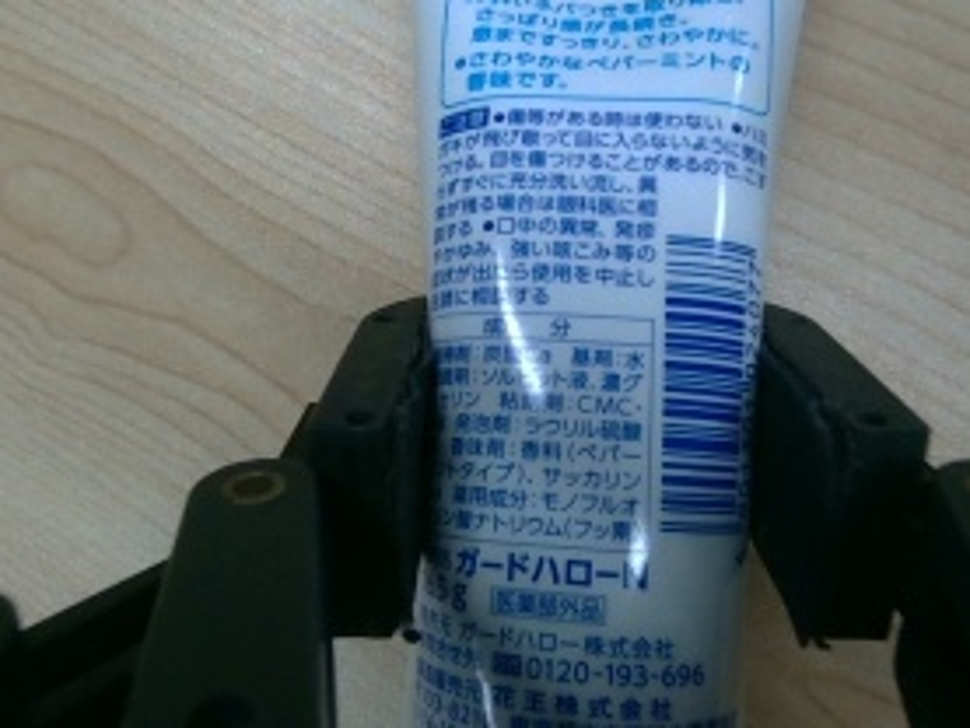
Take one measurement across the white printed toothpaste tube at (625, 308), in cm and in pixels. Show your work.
Physical size ≈ 3.4 cm
Edges: (432, 308), (761, 308)
Size in pixels = 761 - 432 = 329 px
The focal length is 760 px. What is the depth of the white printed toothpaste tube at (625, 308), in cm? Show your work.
Distance from the camera = focal length * physical size / size in pixels = 760 * 3.4 / 329 = 7.9 cm
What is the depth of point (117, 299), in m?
0.12
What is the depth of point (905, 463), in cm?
6.6
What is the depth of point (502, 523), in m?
0.07
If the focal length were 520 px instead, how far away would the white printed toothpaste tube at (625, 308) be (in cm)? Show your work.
Distance from the camera = focal length * physical size / size in pixels = 520 * 3.4 / 329 = 5.4 cm
